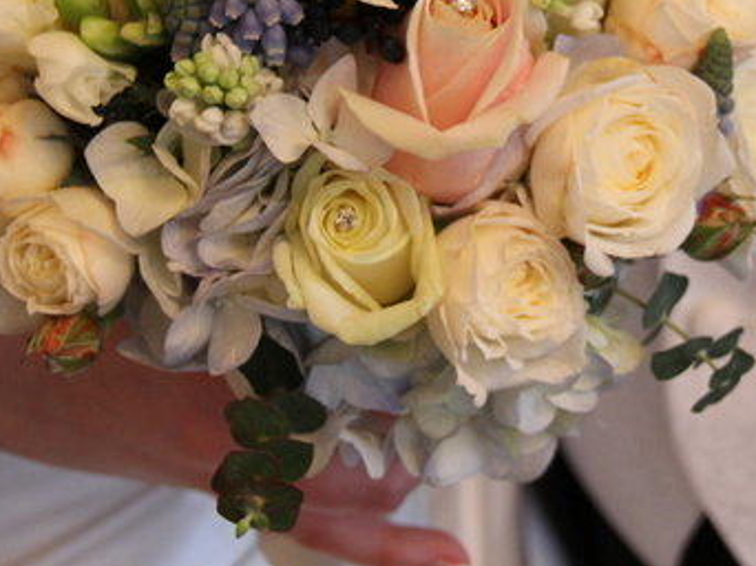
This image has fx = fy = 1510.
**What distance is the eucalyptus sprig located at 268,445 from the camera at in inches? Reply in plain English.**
The eucalyptus sprig located at 268,445 appears at a camera distance of 16.1 inches.

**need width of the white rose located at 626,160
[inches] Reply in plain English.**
A grasp on the white rose located at 626,160 requires a jaw opening of about 2.0 inches.

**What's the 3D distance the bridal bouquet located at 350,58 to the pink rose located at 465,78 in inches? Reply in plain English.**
distance from the bridal bouquet located at 350,58 to the pink rose located at 465,78 is roughly 1.5 inches

